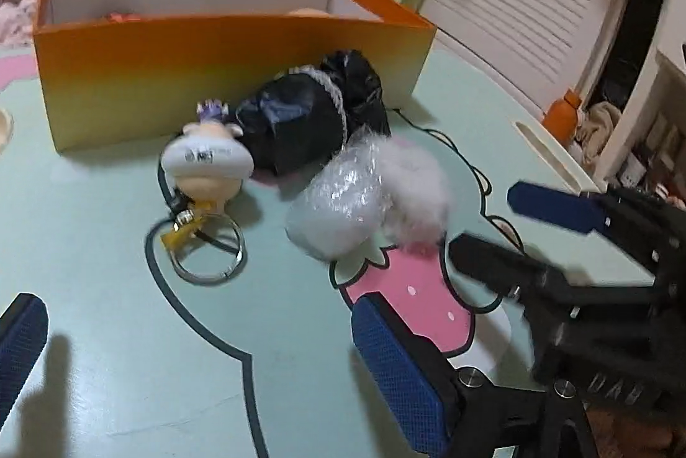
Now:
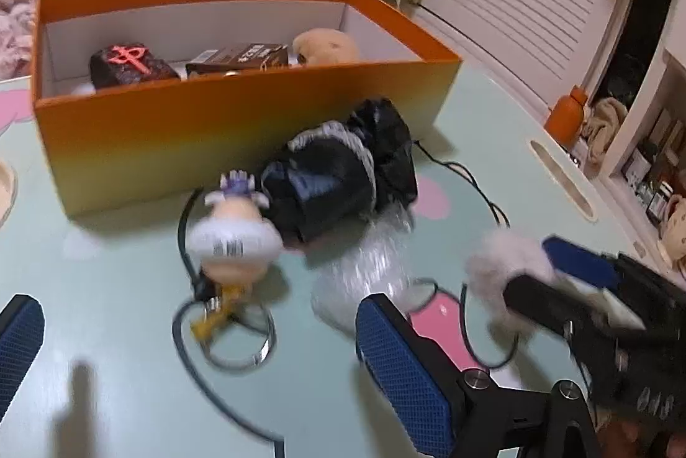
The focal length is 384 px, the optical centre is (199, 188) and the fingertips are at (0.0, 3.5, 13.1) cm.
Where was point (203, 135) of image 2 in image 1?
[187, 73]
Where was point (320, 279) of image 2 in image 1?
[292, 208]
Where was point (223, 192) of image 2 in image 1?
[199, 119]
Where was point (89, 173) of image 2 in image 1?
[79, 105]
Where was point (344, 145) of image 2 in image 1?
[313, 78]
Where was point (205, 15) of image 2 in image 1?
out of view
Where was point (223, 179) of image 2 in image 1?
[199, 107]
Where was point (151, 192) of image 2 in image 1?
[137, 131]
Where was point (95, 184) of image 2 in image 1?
[85, 118]
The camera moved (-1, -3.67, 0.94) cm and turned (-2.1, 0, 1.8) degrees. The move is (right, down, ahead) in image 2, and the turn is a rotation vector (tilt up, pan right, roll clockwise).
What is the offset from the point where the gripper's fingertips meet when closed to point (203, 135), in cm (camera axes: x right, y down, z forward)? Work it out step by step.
In image 1: (187, 73)
Lens distortion: small
Without the rotation = (187, 73) rotated by (2.1, 0, -1.8) degrees = (183, 58)
Parallax in y = 58 - 135 = -77 px
Pixels from centre = 58 - 188 = -130 px
Depth = (focal length * move down - pixels from centre * move ahead) / parallax = (384 * (-3.67) - (-130) * 0.94) / (-77) = (-1409.28 - (-122.2)) / (-77) = -1287.08 / (-77) = 16.7 cm
Right of the camera = (x - centre x) * depth / focal length = (203 - 199) * 16.7 / 384 = 0.2 cm
Down from the camera = (y - centre y) * depth / focal length = (135 - 188) * 16.7 / 384 = -2.3 cm
From the fingertips = (right, down, depth) - fingertips = (0.2, -2.3, 16.7) - (0.0, 3.5, 13.1) = (0.2, -5.8, 3.6) cm
Between the fingers? no
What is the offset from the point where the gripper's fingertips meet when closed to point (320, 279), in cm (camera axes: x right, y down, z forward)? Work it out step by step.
In image 1: (292, 208)
Lens distortion: small
Without the rotation = (292, 208) rotated by (2.1, 0, -1.8) degrees = (292, 191)
Parallax in y = 191 - 279 = -88 px
Pixels from centre = 191 - 188 = 3 px
Depth = (focal length * move down - pixels from centre * move ahead) / parallax = (384 * (-3.67) - 3 * 0.94) / (-88) = (-1409.28 - 2.82) / (-88) = -1412.1 / (-88) = 16.0 cm
Right of the camera ≈ 5.3 cm
Down from the camera ≈ 4.0 cm
From the fingertips = (right, down, depth) - fingertips = (5.3, 4.0, 16.0) - (0.0, 3.5, 13.1) = (5.3, 0.5, 2.9) cm
Between the fingers? no
